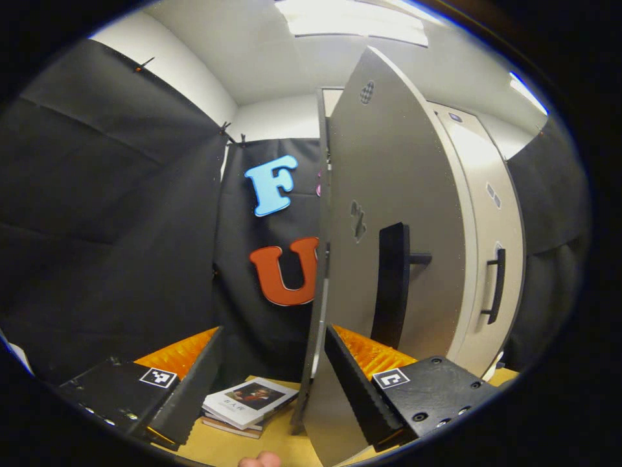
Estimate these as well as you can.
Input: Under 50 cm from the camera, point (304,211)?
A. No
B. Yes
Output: A.
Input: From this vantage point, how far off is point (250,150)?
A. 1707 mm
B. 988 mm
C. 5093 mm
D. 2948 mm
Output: B.
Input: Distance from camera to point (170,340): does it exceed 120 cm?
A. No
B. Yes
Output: A.
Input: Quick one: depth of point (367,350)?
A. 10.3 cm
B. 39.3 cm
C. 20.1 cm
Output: A.
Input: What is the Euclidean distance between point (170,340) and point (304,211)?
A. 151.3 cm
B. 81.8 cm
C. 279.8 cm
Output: B.
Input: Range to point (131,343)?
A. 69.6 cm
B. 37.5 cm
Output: B.
